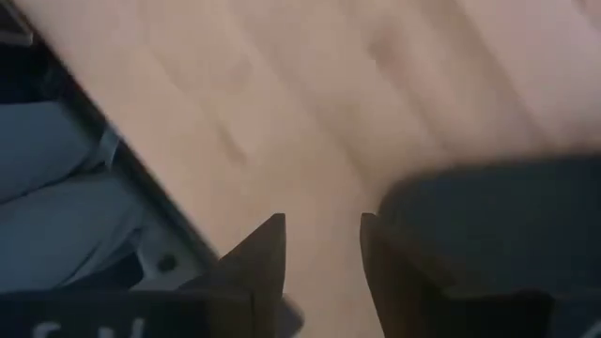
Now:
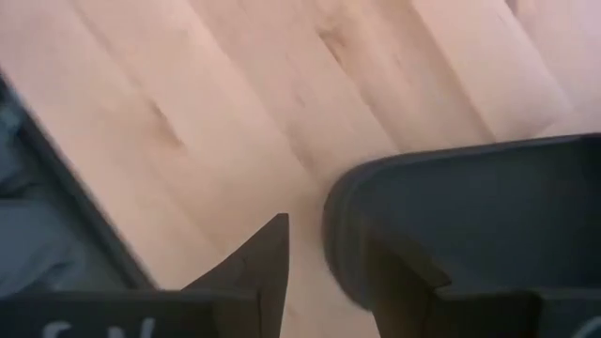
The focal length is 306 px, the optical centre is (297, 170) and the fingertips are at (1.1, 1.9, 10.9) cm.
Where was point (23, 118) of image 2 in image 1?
[117, 144]
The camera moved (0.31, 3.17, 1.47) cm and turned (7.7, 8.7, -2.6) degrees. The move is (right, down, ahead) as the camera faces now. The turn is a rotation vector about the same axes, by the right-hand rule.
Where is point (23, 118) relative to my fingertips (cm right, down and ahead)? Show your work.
Match in image 1: (117, 144)
Lens distortion: small
Corrected for the turn = (117, 144) rotated by (-7.7, -8.7, 2.6) degrees = (49, 175)
Disparity in y = 175 - 118 = 57 px
Pixels from centre = 175 - 170 = 5 px
Depth = (focal length · move down - pixels from centre · move ahead) / disparity = (306 · 3.17 - 5 · 1.47) / 57 = (970.02 - 7.35) / 57 = 962.67 / 57 = 16.9 cm
Right of the camera ≈ -15.4 cm
Down from the camera ≈ -2.9 cm
From the fingertips = (right, down, depth) - fingertips = (-15.4, -2.9, 16.9) - (1.1, 1.9, 10.9) = (-16.5, -4.8, 6.0) cm
Would closing now pinch that exact spot? no
